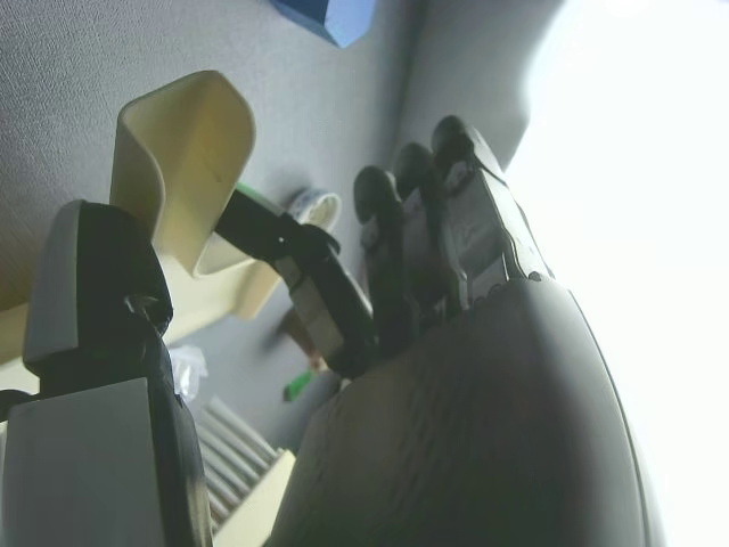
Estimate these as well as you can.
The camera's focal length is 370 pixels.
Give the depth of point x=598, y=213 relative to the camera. 11.4 in from the camera.
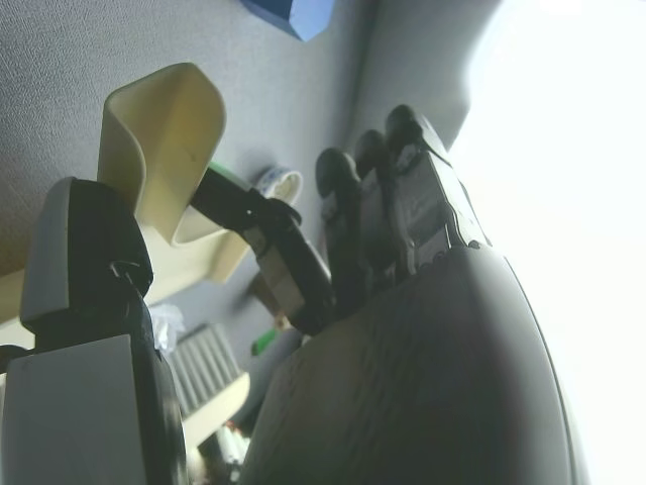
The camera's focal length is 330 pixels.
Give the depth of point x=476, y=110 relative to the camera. 9.8 in from the camera.
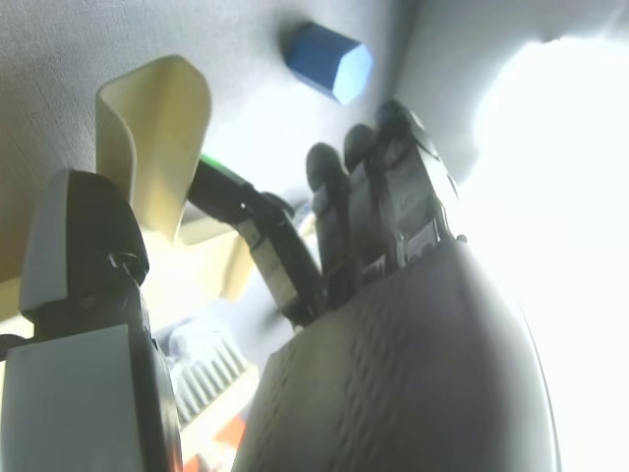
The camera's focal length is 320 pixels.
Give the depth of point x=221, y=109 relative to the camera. 6.7 in from the camera.
